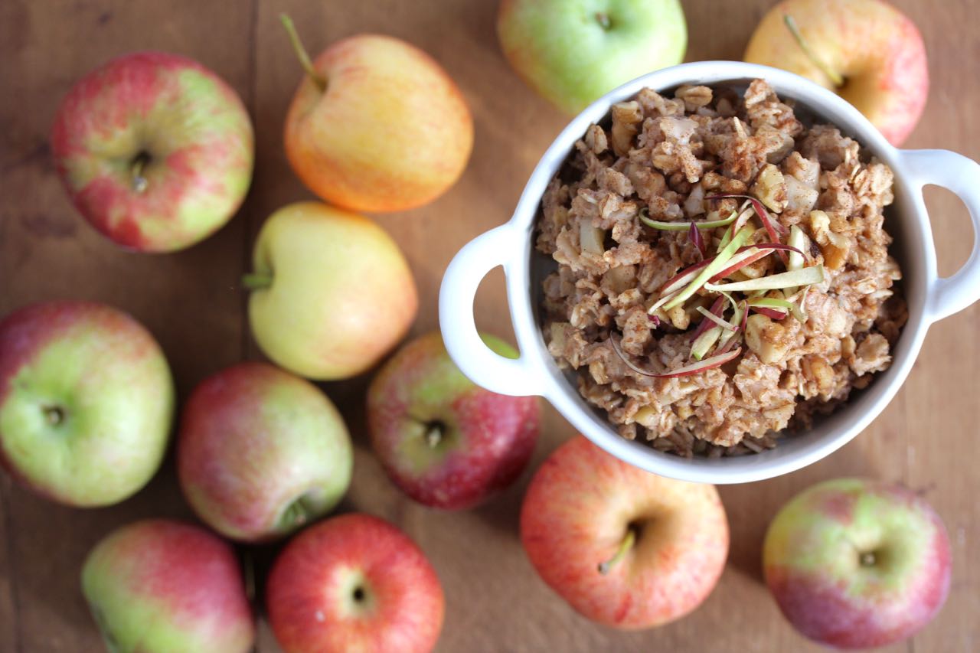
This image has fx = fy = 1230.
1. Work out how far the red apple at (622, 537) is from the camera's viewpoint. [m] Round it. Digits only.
0.44
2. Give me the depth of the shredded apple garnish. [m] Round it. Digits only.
0.32
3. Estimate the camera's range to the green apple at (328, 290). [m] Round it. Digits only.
0.44
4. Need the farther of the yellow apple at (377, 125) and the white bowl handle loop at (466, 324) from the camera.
yellow apple
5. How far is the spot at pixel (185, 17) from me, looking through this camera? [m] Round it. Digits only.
0.48
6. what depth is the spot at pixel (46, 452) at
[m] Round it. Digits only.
0.44
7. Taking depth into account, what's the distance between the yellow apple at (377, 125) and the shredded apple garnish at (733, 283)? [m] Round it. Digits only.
0.16
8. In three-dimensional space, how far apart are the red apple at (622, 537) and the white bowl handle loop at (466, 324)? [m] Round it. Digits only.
0.13
